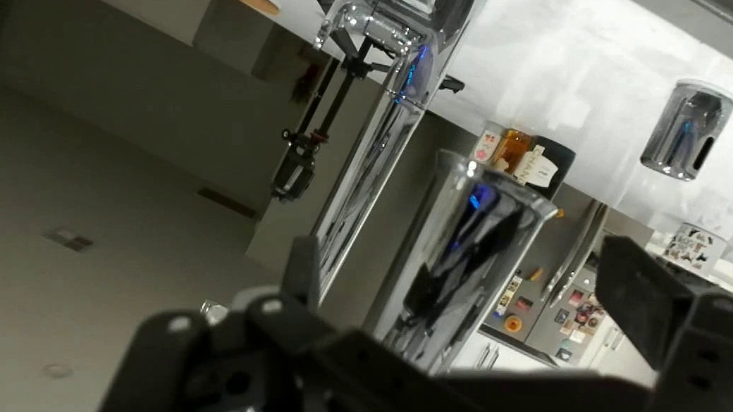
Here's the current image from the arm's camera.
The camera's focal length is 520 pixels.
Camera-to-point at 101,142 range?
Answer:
22.0 feet.
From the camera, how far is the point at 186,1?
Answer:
17.5 feet.
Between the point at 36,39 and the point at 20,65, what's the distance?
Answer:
1.4 feet.
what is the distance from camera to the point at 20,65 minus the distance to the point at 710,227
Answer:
19.2 feet.
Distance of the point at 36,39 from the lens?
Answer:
22.6 feet.
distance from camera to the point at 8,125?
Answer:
18.8 feet.
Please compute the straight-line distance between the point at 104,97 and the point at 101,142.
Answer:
2.7 feet.
